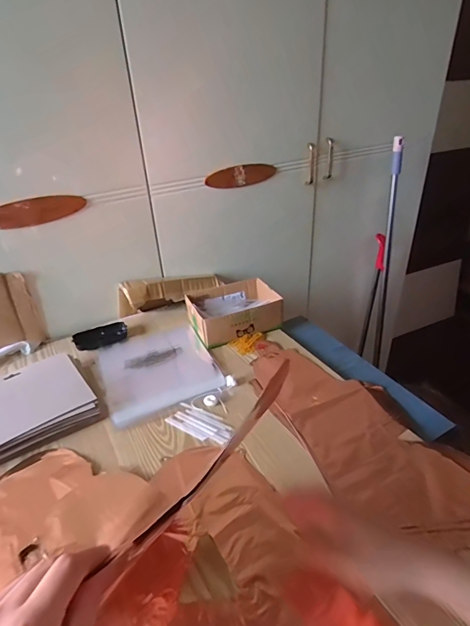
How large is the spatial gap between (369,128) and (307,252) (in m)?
0.46

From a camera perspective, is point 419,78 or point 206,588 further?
point 419,78

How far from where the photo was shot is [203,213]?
101.2cm

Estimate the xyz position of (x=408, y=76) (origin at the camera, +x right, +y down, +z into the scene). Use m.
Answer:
(0.512, -0.700, 1.124)

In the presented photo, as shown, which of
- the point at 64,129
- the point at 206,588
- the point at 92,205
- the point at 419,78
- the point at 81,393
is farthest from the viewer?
the point at 419,78

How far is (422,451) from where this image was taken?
0.56m

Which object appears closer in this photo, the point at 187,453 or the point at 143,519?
the point at 143,519

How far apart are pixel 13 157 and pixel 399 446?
32.44 inches

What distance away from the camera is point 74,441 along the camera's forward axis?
601 mm

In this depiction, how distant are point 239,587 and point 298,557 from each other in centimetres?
7.5

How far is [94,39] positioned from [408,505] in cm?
88.5

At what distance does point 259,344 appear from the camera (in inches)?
31.04

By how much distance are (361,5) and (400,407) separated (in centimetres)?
105.4

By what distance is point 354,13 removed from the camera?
1036 mm

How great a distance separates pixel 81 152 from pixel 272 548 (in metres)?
0.76

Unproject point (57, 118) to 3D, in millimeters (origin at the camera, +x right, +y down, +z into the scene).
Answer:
(-332, -364, 710)

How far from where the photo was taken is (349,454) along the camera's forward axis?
21.90 inches

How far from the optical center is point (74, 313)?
0.84 m

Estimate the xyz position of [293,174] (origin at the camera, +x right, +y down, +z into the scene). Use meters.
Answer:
(0.159, -0.374, 1.026)

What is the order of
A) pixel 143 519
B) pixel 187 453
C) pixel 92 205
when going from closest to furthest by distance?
pixel 143 519
pixel 187 453
pixel 92 205

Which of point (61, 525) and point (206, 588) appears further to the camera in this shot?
point (61, 525)

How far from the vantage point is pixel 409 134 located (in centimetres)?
120.8

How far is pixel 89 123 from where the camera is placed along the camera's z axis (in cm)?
73.6
